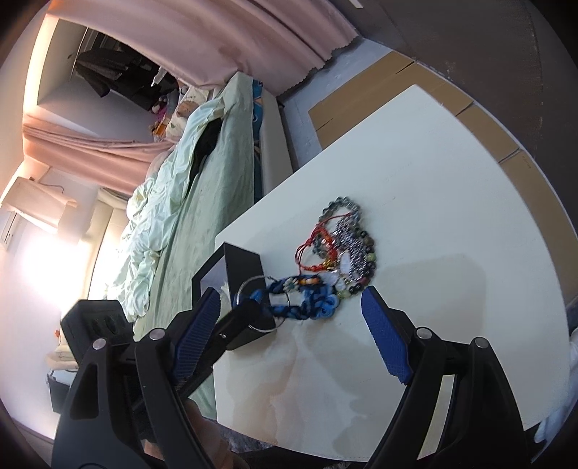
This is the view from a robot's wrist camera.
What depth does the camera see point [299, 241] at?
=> Estimated at 27.3 centimeters.
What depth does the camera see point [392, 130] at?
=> Estimated at 21.7 centimeters.
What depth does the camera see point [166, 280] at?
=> Estimated at 65.0 centimeters.
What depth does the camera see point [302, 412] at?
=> Estimated at 17.8 centimeters.
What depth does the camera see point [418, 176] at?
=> Estimated at 18.1 centimeters.
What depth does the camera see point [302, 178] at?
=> Estimated at 31.0 centimeters.
